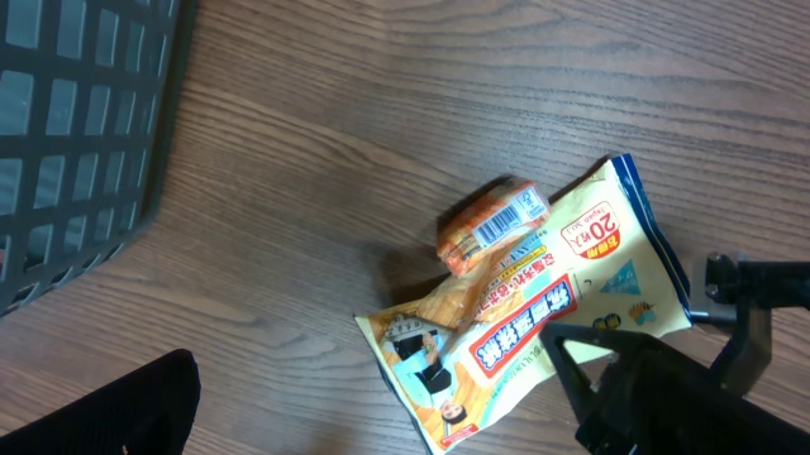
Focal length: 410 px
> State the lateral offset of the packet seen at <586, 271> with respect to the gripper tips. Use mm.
Right: 122mm
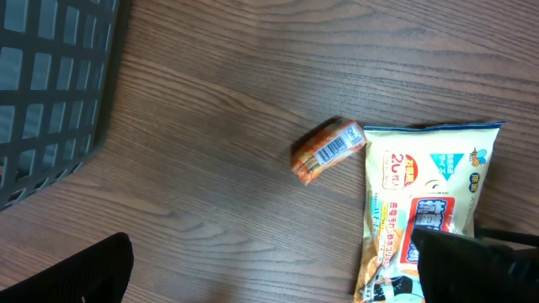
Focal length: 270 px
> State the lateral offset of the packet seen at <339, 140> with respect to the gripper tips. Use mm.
Right: 63mm
